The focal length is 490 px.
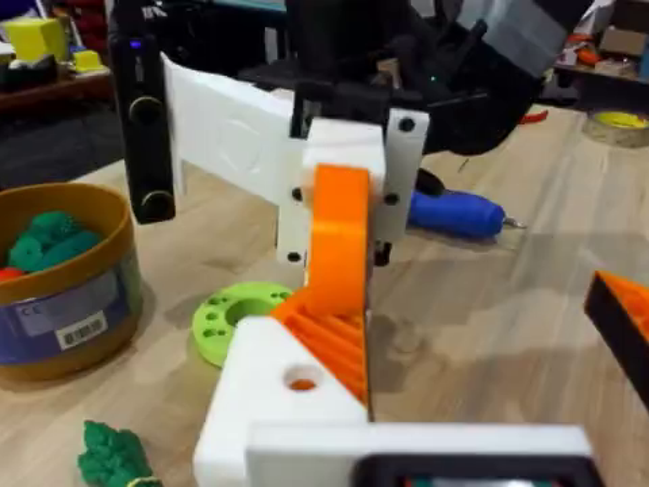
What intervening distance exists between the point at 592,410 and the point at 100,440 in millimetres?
321

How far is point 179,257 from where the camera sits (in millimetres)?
505

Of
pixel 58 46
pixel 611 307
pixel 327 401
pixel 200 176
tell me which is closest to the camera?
pixel 327 401

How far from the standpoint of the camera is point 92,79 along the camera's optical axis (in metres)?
1.448

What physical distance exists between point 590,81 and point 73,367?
2.188 meters

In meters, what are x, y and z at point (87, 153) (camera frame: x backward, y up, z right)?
(-2.393, 0.418, -1.098)

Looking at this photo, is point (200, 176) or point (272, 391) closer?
point (272, 391)

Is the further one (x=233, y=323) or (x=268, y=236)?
(x=268, y=236)

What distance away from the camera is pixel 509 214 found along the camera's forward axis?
0.561 metres

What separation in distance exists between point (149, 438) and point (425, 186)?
13.95 inches

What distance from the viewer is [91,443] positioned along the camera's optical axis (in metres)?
0.300

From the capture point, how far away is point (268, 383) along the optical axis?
108 mm

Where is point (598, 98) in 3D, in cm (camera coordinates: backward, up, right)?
(-197.4, 60.6, 114.1)

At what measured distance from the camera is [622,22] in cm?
198.3

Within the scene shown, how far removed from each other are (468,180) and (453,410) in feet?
1.227

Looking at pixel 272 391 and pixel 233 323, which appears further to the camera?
pixel 233 323

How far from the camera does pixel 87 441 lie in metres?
0.301

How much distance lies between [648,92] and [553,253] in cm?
190.6

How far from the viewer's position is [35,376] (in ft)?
1.184

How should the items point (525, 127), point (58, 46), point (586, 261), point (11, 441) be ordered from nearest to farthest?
1. point (11, 441)
2. point (586, 261)
3. point (525, 127)
4. point (58, 46)

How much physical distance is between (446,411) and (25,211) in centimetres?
36.9

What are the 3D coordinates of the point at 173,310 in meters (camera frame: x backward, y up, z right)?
(-0.437, -0.058, -0.129)

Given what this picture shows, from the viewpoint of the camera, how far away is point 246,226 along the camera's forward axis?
0.552 meters
